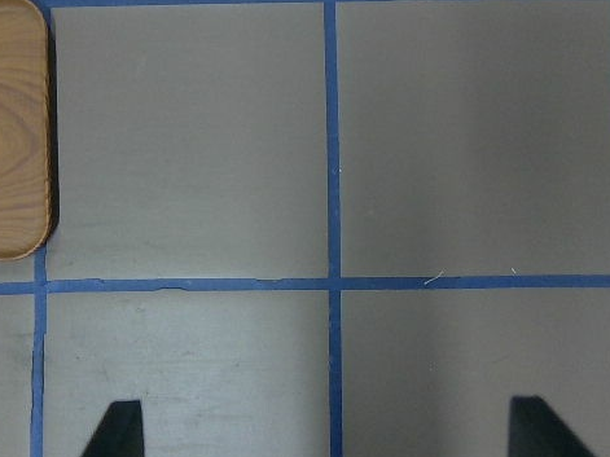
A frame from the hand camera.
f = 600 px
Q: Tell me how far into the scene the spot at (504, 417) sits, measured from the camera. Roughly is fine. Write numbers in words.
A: forty-nine centimetres
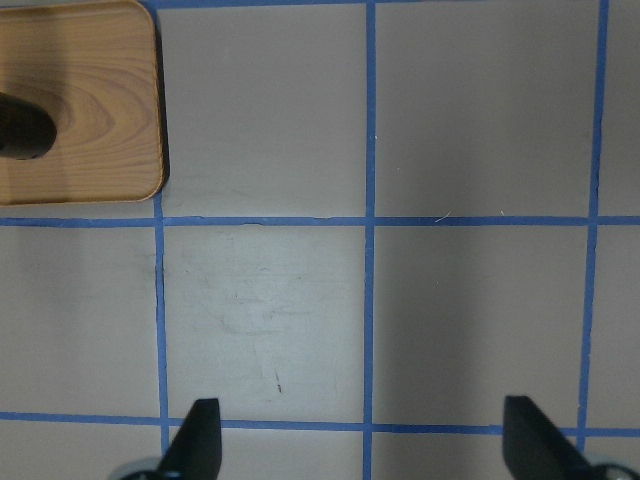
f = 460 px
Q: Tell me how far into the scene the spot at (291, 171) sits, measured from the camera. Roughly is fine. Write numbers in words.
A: fifty-two centimetres
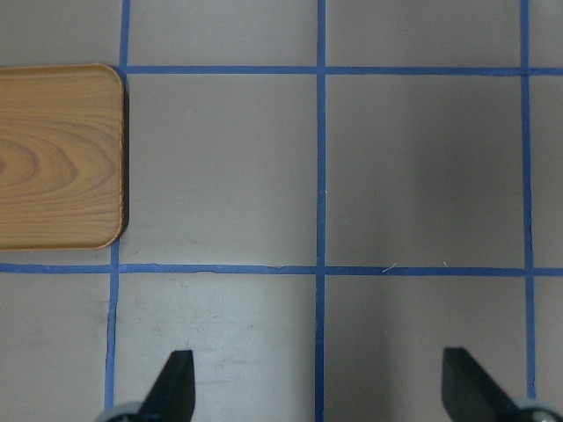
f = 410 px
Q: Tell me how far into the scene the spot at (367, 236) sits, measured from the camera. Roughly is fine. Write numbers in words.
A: forty-eight centimetres
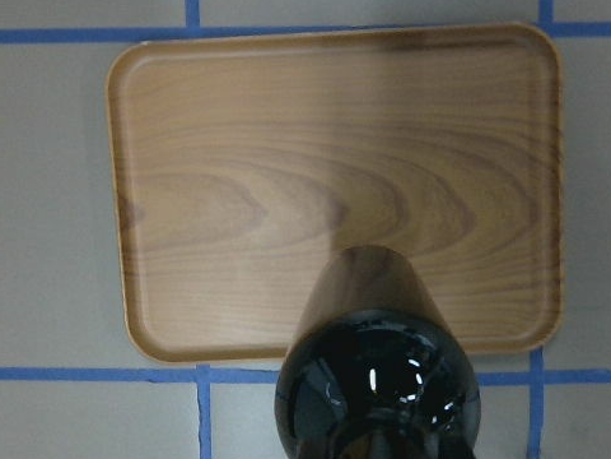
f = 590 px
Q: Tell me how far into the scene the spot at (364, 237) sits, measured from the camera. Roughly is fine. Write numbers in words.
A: forty-two centimetres
